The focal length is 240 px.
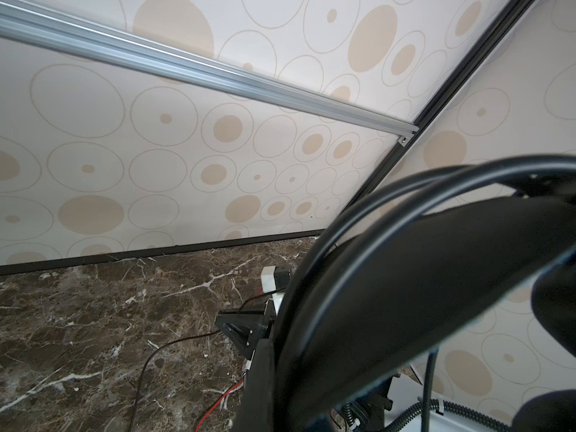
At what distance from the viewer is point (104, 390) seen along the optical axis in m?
0.392

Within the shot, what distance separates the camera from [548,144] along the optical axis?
1.743 feet

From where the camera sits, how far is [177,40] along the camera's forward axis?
328 mm

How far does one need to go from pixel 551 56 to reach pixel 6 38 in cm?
91.4

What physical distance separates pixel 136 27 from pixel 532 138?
2.541 feet

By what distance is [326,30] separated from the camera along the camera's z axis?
412 millimetres

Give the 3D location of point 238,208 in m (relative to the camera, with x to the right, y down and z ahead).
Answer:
(-0.138, -0.020, 0.658)

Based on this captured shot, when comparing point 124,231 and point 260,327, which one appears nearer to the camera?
point 260,327

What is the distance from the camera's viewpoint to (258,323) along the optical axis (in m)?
0.361

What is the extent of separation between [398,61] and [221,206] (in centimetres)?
51.2

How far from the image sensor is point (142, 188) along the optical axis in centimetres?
47.7

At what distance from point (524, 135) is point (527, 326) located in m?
0.406

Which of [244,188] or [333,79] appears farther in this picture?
[244,188]

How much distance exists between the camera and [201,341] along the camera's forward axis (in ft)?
1.648

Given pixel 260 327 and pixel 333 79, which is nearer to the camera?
pixel 260 327

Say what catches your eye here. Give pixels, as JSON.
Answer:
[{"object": "headband", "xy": [423, 280]}]

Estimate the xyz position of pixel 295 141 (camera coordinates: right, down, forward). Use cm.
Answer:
(1.7, -16.4, 57.3)

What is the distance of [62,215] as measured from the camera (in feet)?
1.440
